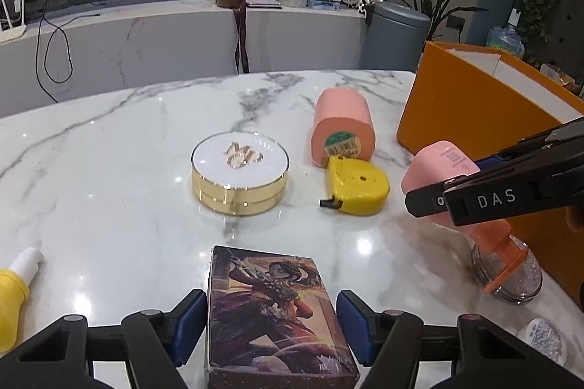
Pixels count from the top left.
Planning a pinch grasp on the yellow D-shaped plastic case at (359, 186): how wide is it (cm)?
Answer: About 5.0 centimeters across.
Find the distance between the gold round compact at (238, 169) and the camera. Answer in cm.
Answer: Close to 25.8 centimeters.
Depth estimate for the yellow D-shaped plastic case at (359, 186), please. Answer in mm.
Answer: 272 millimeters or so.
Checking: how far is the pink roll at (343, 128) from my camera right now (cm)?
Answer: 28.7 centimeters.
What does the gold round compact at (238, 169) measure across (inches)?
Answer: I'd estimate 2.8 inches.
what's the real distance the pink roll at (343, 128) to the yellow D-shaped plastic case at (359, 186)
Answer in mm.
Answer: They're about 53 millimeters apart.
